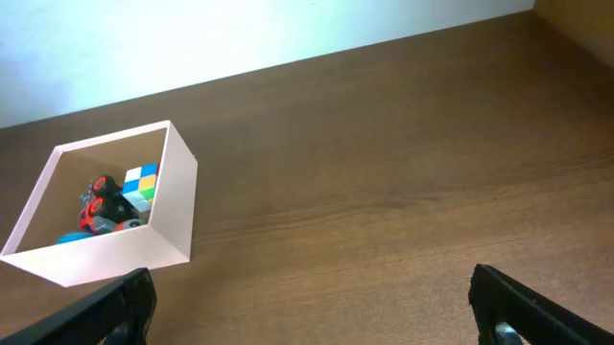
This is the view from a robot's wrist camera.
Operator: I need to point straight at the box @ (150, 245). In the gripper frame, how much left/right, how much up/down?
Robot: left by 192 mm, then down by 171 mm
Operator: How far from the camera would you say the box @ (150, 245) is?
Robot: about 382 mm
